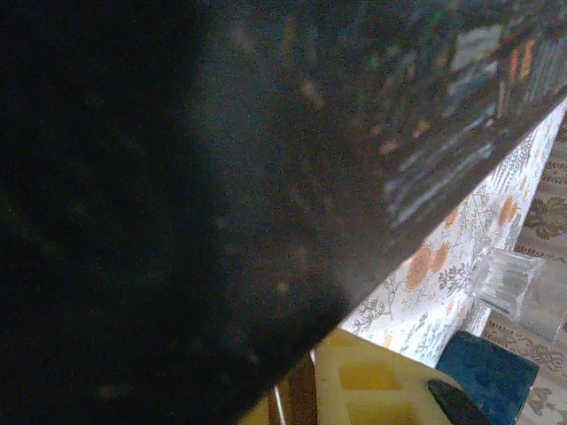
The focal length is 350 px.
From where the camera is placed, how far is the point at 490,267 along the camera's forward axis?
378 millimetres

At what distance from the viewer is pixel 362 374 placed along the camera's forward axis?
0.237 feet

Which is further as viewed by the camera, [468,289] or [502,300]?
[468,289]

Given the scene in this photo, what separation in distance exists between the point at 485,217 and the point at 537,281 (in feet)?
0.26

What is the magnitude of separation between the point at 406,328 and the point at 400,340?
1.2 cm

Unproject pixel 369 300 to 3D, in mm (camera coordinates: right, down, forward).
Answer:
(56, 59, 230)

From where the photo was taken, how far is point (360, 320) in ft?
0.75

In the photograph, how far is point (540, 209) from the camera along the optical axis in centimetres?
54.5

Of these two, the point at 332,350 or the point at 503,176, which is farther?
the point at 503,176

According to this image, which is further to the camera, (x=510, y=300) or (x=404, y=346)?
(x=510, y=300)

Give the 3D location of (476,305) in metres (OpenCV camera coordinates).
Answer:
(0.257, 0.126, 0.463)

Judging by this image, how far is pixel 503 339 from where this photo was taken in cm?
57.2

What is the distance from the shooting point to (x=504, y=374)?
367 millimetres

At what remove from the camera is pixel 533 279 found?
34.6 centimetres

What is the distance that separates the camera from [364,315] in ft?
0.76

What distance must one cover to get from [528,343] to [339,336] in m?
0.63

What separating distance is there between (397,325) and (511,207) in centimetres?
26.5
